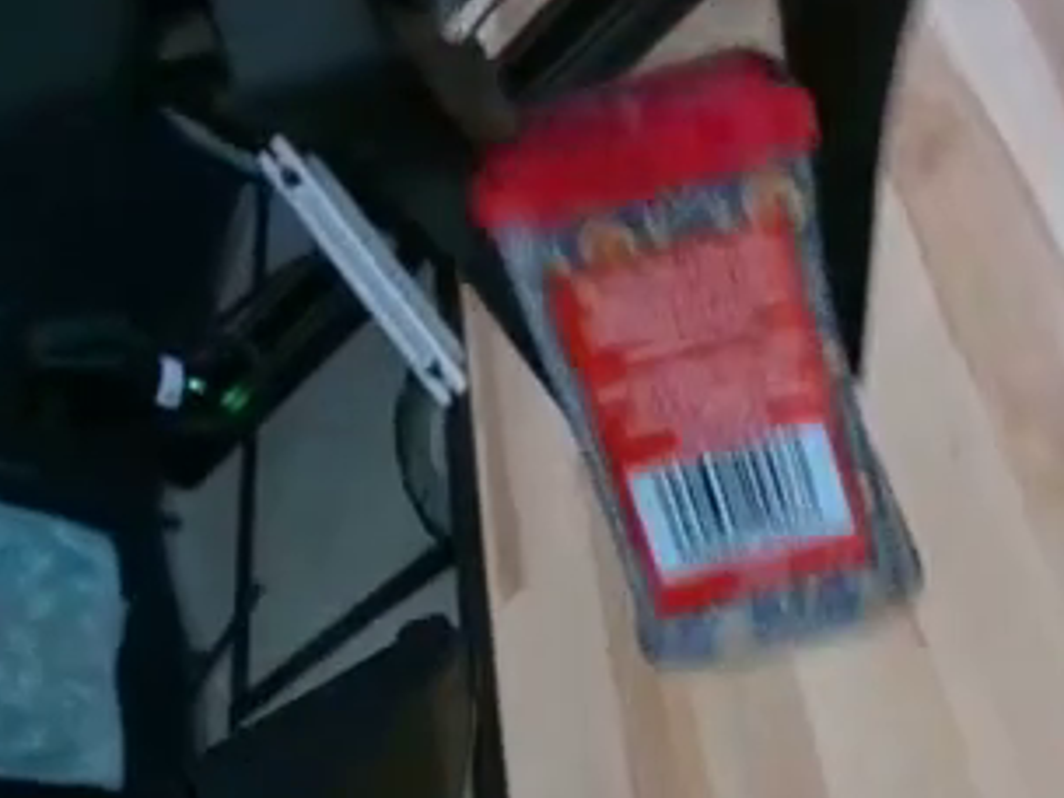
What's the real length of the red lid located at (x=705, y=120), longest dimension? 0.044 m
